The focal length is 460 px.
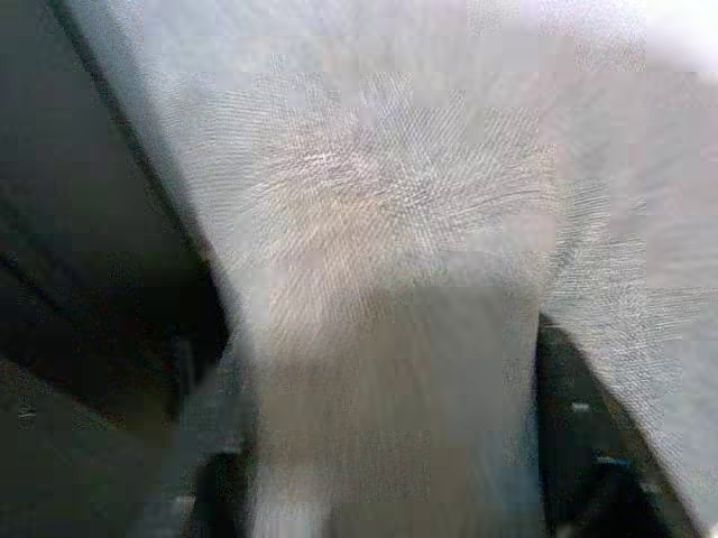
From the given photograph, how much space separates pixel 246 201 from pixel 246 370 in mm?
31

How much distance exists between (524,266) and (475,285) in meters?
0.01

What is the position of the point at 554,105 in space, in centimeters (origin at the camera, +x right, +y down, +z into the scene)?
(4.1, -3.5, 9.7)

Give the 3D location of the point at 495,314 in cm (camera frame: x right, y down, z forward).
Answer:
(2.3, 0.8, 8.1)

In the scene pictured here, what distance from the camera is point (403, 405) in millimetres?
75

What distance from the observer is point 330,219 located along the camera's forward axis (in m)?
0.08

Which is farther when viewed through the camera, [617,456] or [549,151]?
[549,151]

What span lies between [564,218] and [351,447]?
0.06m

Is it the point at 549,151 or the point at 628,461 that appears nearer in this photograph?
the point at 628,461

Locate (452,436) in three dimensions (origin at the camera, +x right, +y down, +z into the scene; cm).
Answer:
(1.4, 2.7, 7.4)

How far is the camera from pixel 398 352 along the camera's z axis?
0.08 metres

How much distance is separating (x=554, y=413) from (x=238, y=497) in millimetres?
52

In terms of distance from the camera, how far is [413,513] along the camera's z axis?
0.235 feet

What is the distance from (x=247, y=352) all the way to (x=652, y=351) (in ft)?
0.28

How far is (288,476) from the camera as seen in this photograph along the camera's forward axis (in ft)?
0.24

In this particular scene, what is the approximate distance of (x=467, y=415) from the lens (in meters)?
0.07

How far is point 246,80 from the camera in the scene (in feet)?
0.30

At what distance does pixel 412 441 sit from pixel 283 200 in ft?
0.16

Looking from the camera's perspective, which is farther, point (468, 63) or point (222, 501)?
point (468, 63)

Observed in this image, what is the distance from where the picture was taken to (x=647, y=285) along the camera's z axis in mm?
101

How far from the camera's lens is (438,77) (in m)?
0.09
